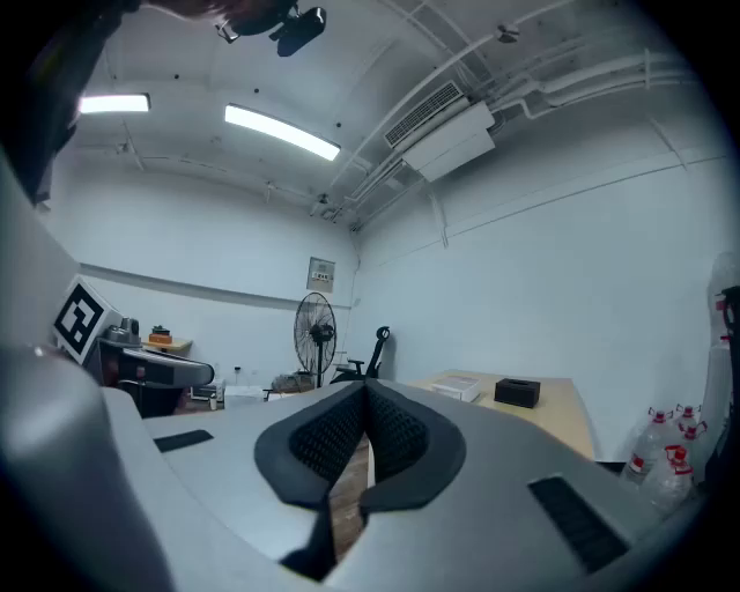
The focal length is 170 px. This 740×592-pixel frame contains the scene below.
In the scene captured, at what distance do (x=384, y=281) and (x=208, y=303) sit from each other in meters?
2.448

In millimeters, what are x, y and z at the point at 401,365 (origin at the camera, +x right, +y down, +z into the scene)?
(391, 899, 2034)

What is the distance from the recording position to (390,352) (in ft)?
7.315

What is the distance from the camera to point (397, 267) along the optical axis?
7.777 ft

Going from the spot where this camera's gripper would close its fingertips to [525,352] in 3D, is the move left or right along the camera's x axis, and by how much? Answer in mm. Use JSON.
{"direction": "right", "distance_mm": 1210}

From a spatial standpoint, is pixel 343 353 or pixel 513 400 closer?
pixel 513 400

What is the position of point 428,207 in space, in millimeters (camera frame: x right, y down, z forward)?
(757, -1107, 2071)

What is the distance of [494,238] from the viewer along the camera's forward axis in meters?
1.380

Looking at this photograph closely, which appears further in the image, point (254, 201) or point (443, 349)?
point (254, 201)

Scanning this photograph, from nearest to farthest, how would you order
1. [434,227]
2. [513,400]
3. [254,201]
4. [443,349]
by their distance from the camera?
[513,400] → [443,349] → [434,227] → [254,201]

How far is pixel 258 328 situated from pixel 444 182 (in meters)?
3.143

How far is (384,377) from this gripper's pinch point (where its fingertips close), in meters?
2.408

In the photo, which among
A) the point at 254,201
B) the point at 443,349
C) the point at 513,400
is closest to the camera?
the point at 513,400

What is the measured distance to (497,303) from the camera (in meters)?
1.298

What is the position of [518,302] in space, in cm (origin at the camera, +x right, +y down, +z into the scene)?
(119.8, 7.7, 115.9)

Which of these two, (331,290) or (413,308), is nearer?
(413,308)

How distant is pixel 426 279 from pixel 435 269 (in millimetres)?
154

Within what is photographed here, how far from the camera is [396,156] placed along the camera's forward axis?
1.829 meters

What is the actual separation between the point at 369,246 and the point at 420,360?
202.7 cm

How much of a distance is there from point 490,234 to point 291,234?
264.9cm

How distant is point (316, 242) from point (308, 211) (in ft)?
1.934

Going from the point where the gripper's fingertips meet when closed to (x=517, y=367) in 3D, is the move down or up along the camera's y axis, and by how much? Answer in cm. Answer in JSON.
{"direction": "down", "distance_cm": 53.2}

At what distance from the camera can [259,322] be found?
2172 mm

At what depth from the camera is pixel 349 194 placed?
2668 millimetres

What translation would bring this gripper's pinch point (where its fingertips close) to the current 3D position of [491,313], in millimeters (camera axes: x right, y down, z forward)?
(1061, 130, 1219)

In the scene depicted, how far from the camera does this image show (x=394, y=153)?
1706mm

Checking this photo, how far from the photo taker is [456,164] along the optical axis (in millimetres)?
1525
